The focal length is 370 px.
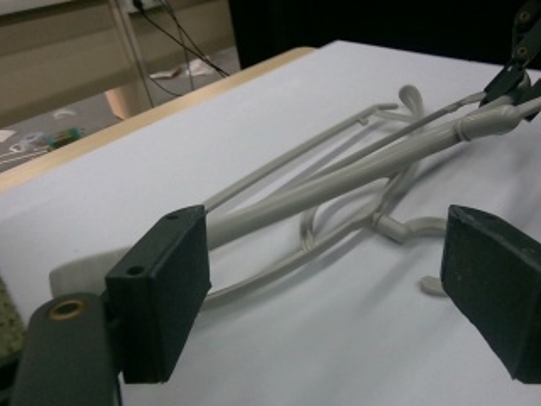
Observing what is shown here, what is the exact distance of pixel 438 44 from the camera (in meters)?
1.051

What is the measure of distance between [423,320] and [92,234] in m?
0.278

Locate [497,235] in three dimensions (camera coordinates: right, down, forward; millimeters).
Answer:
(51, 7, 78)

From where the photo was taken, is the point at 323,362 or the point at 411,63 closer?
the point at 323,362

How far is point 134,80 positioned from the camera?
5.647 feet

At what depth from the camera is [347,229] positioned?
10.77 inches

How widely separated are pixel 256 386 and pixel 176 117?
0.389 meters

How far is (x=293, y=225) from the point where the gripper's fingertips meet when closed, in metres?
0.194

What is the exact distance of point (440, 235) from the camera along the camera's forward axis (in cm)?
27.5

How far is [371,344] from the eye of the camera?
0.215 metres

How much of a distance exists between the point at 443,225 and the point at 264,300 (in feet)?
0.473

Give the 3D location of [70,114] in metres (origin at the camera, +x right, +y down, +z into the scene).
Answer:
(-1.226, -0.546, 2.336)

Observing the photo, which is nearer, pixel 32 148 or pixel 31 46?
pixel 31 46

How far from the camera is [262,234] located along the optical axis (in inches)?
11.94

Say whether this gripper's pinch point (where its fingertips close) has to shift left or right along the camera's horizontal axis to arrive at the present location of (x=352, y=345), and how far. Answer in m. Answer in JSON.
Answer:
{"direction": "right", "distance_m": 0.031}

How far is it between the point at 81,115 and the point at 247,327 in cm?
240.6

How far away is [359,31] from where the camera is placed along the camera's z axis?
1.256 meters

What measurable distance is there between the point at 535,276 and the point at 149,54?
188.1cm

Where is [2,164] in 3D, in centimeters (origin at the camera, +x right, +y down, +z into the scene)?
(-138.0, -19.7, 198.5)

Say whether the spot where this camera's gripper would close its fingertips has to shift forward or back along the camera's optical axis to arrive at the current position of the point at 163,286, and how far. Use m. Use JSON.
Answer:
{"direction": "back", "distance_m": 0.039}

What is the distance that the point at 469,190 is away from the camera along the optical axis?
0.313 meters

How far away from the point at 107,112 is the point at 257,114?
6.878 feet

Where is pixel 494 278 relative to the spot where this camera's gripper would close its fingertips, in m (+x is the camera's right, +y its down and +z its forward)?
(0.032, 0.009, -0.035)

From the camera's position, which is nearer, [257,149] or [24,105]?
[257,149]

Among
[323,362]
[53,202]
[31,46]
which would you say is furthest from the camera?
[31,46]

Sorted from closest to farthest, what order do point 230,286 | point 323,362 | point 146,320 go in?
1. point 146,320
2. point 323,362
3. point 230,286

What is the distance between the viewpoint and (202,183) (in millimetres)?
374
